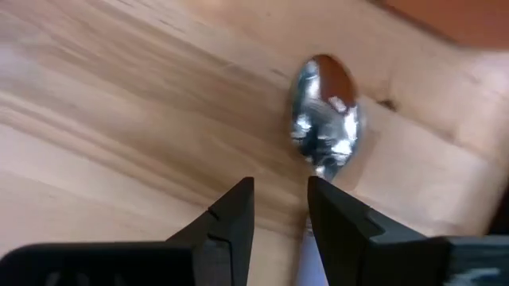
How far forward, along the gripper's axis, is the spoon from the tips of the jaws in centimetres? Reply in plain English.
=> 1.8 cm forward.
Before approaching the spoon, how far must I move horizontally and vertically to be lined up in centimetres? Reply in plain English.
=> About 2.1 cm right and 2.3 cm up.
